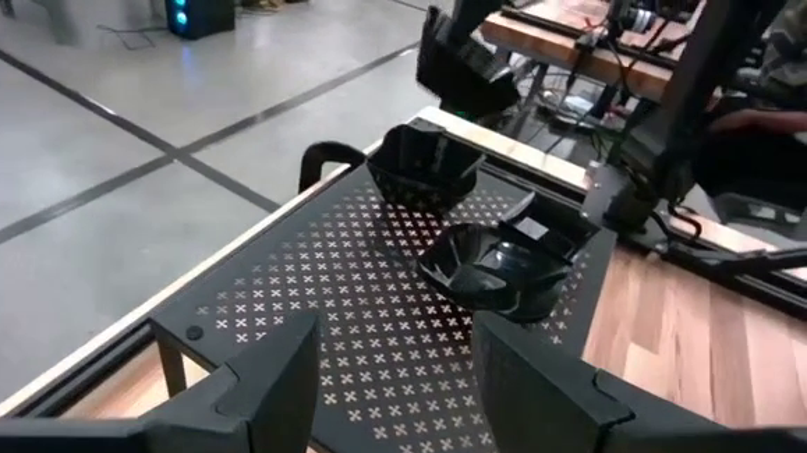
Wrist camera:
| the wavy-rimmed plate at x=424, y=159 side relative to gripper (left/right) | right |
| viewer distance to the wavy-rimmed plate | 413 mm |
